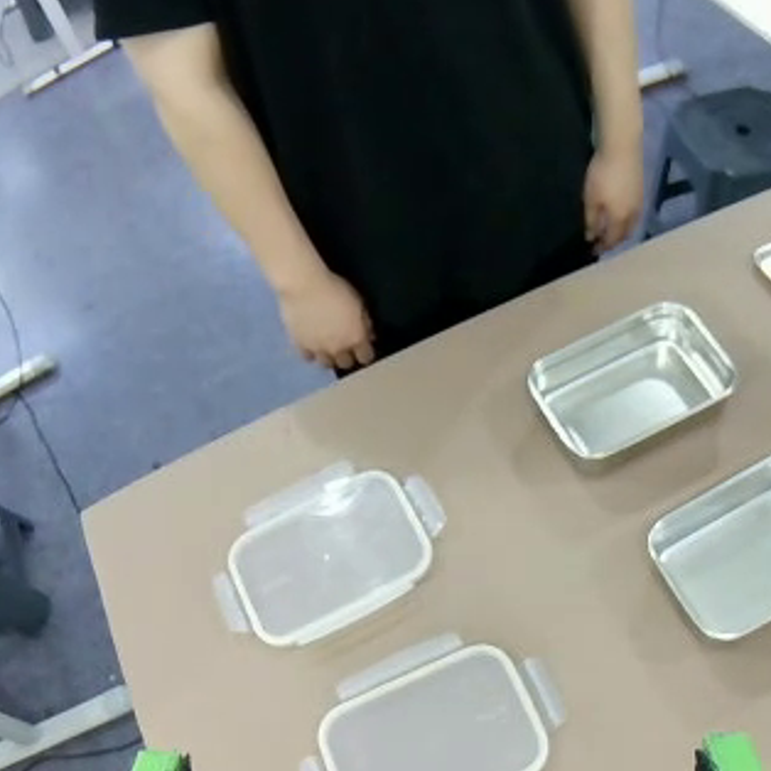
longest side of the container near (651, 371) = 18.7 centimetres
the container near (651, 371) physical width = 11.7 centimetres
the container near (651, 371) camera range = 90.1 centimetres
